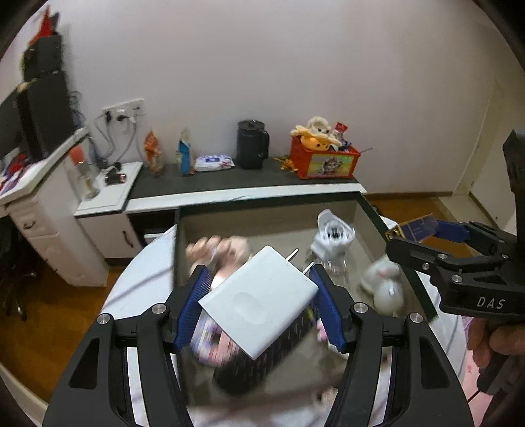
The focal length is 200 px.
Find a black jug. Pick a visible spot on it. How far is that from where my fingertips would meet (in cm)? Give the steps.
Where the fingertips would meet: at (257, 268), depth ≈ 13.1 cm
Black jug: at (252, 144), depth ≈ 89.9 cm
Ahead = object depth - fingertip depth = 89.9 - 13.1 = 76.8 cm
Right of the fingertips ≈ -2.2 cm
Down from the fingertips ≈ -36.5 cm
Total distance = √(ahead² + right² + down²) = √(76.8² + (-2.2)² + (-36.5)²) = 85.1 cm
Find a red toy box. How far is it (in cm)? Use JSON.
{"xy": [325, 161], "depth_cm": 92.6}
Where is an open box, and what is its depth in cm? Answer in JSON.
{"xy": [262, 210], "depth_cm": 28.2}
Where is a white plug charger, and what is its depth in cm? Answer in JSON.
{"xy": [259, 300], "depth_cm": 9.1}
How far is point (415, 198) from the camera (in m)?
1.706
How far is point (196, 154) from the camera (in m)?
1.019
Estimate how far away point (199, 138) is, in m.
0.962
